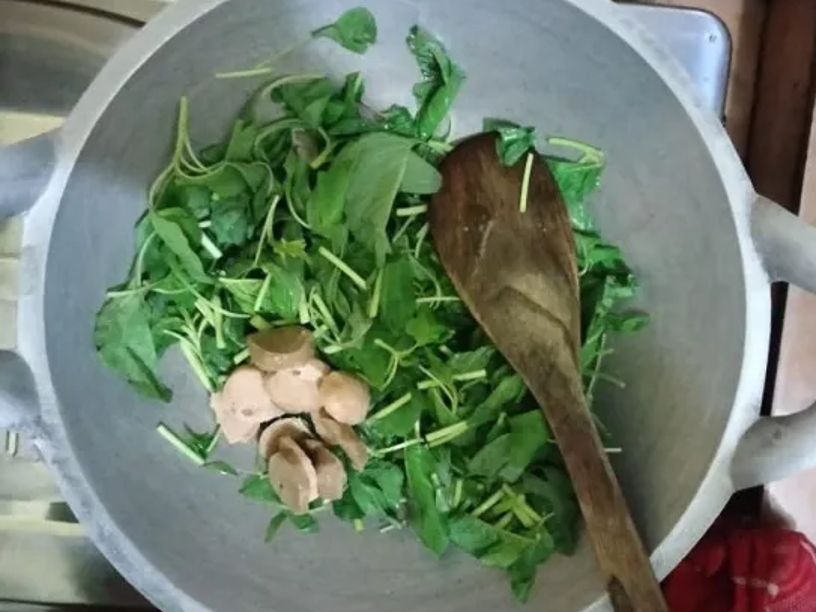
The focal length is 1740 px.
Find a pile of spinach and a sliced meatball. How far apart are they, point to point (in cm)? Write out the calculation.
Pile of spinach: pixel (361, 302), depth ~ 81.0 cm
Sliced meatball: pixel (244, 405), depth ~ 80.4 cm
Offset across the image ~ 7.2 cm
Depth offset = 81.0 - 80.4 = 0.6 cm
Straight-line distance = sqrt(offset across the image**2 + depth offset**2) = sqrt(7.2**2 + 0.6**2) = 7.2 cm
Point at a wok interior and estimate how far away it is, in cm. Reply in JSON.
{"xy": [502, 81], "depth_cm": 82.3}
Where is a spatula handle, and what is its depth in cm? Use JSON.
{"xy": [639, 600], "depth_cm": 72.0}
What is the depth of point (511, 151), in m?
0.816
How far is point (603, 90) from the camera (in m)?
0.790
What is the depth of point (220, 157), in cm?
81.7
